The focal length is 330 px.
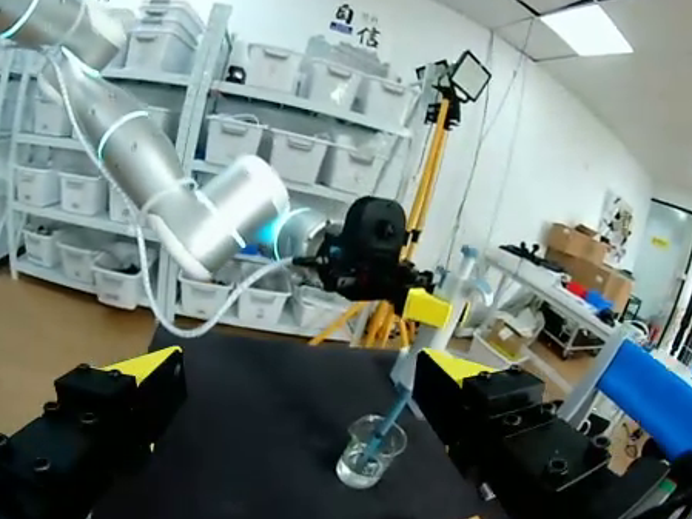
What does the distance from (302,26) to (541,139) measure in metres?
2.398

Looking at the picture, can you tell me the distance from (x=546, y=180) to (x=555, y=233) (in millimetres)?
526

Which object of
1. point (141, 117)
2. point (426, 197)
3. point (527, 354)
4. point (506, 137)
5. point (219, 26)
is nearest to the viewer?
point (141, 117)

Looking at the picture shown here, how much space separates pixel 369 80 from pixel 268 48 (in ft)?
1.813

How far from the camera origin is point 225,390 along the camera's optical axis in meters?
0.432

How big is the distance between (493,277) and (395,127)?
1.901m

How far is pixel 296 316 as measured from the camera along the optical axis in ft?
6.342

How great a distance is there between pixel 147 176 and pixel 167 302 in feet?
5.082

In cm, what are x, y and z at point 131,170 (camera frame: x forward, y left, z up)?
(33.6, 26.9, 11.2)

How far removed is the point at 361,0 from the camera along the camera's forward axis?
1.794m

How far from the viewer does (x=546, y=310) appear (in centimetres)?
287.9

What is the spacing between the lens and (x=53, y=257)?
1.412 m

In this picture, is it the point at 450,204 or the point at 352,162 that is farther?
the point at 450,204

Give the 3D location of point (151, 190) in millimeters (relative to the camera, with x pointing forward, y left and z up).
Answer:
(345, 239, 85)

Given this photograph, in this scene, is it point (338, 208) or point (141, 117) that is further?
point (338, 208)

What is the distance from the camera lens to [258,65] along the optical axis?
1.346m

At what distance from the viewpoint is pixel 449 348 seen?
2.451m

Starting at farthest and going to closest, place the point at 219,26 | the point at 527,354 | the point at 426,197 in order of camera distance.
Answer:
the point at 527,354, the point at 426,197, the point at 219,26

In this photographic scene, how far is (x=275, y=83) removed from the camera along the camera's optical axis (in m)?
1.413

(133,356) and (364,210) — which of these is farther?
(133,356)

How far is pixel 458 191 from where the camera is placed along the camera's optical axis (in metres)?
2.493

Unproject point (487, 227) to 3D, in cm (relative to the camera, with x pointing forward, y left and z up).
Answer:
(271.4, -127.8, 27.0)

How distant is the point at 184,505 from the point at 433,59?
2.702 metres
